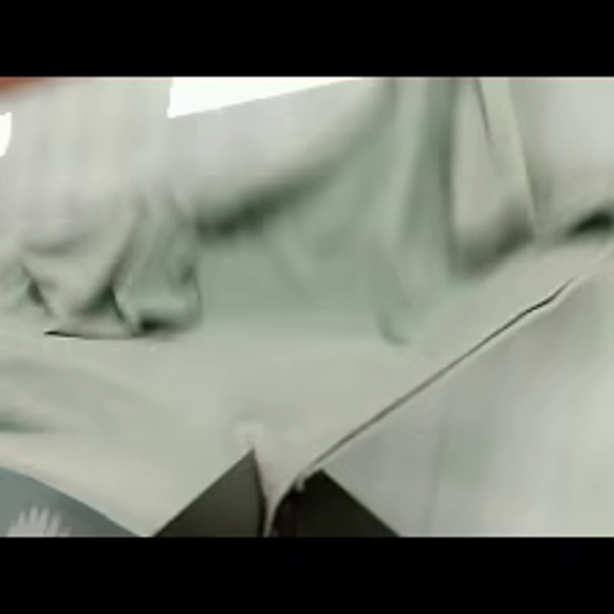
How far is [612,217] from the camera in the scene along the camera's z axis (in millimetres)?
402

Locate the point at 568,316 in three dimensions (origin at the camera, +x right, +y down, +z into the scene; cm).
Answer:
(19.5, -1.6, 40.6)

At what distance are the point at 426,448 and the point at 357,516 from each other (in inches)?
12.04

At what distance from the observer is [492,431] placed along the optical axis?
41.5 cm

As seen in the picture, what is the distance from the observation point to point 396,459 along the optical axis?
43.8 cm

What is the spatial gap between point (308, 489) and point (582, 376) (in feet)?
0.995

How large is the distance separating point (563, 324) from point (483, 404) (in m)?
0.072

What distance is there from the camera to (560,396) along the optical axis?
400 millimetres

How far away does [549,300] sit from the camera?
16.36 inches

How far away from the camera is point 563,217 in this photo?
41.5 centimetres

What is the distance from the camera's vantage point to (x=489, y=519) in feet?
1.331

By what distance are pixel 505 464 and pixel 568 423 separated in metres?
0.047

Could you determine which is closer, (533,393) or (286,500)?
(286,500)

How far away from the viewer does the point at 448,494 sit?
421 millimetres

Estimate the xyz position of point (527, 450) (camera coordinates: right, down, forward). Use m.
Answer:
(0.167, 0.070, 0.403)

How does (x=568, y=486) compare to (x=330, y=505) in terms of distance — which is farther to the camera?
(x=568, y=486)

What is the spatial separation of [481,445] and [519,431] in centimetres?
2.6

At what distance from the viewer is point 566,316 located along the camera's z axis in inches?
16.02

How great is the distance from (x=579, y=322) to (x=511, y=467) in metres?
0.103

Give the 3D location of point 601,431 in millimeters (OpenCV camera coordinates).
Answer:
(204, 55, 384)
